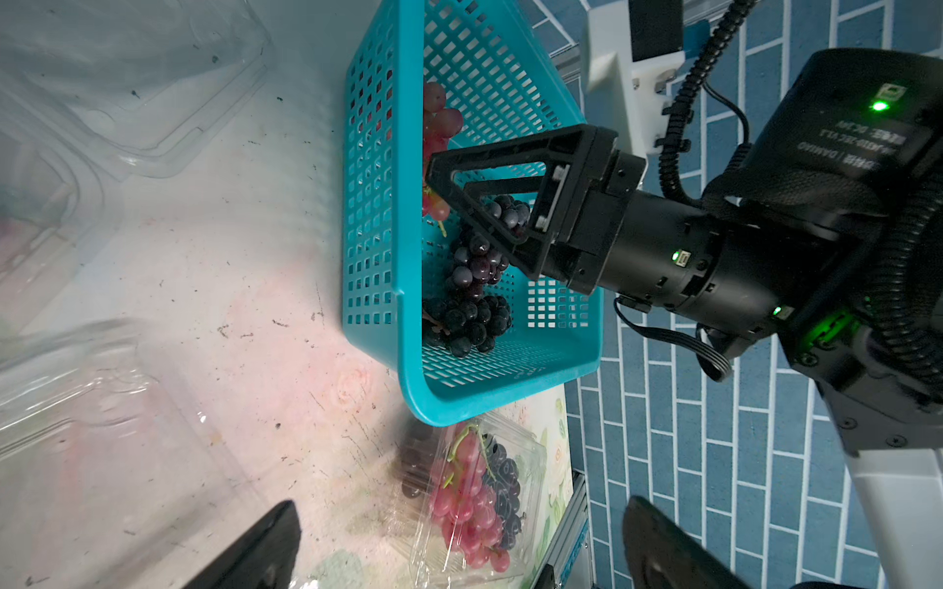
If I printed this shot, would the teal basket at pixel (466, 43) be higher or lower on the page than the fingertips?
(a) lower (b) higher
(b)
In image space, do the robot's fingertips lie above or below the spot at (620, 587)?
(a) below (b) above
(b)
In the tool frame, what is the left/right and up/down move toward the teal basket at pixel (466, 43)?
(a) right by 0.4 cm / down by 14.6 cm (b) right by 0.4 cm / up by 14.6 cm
(b)
